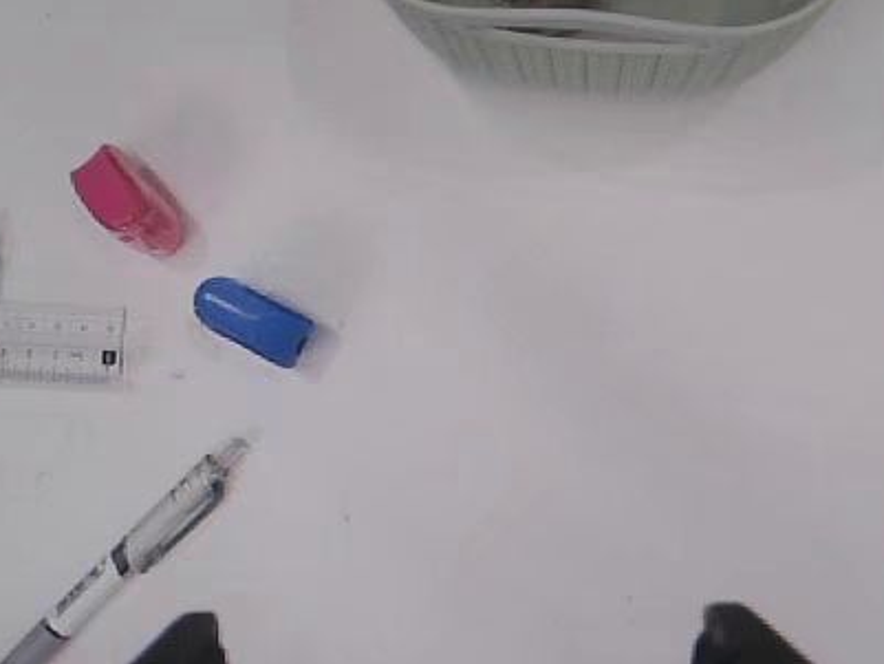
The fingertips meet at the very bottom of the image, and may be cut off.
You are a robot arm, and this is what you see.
Are my fingertips within 0.15 m of the blue sharpener at (245, 316)? no
